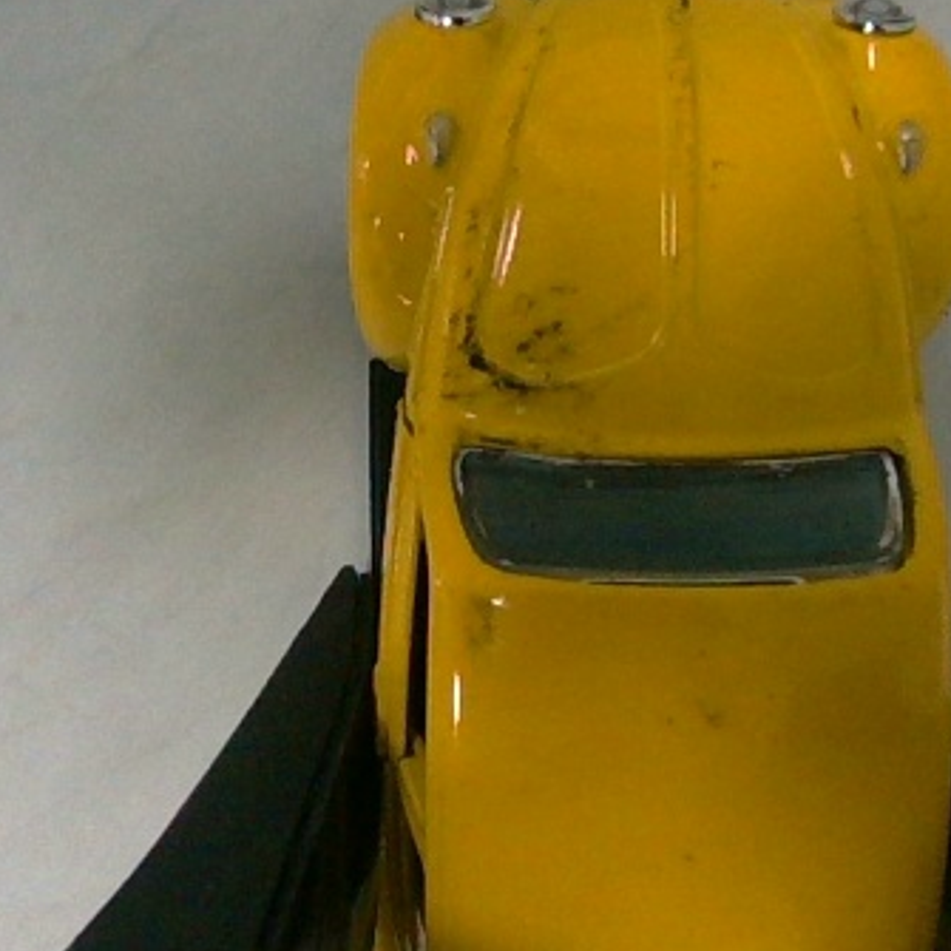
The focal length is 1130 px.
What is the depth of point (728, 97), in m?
0.077
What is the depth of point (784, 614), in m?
0.069
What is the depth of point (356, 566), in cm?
10.6
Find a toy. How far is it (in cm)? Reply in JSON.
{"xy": [671, 498], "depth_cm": 7.3}
